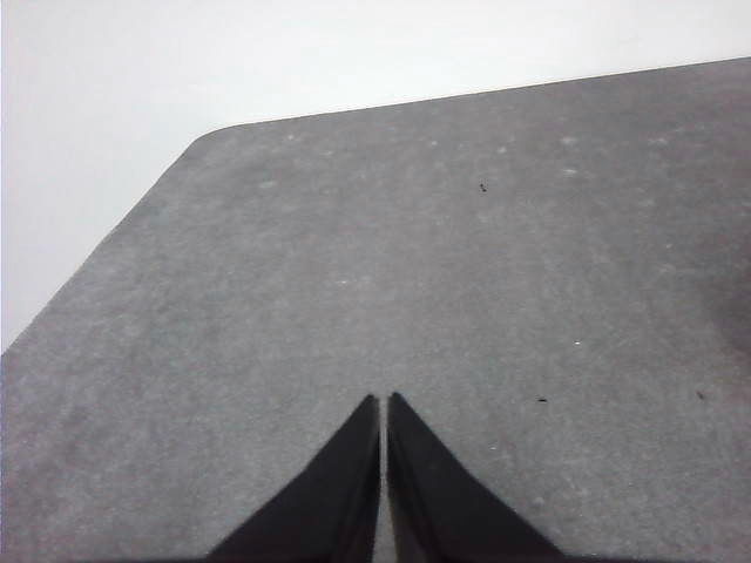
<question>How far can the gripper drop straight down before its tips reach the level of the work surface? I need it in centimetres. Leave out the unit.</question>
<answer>11.4</answer>
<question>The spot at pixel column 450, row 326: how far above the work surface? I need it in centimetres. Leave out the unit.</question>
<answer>0.0</answer>
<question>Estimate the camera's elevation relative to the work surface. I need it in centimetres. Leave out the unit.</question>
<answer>20.7</answer>
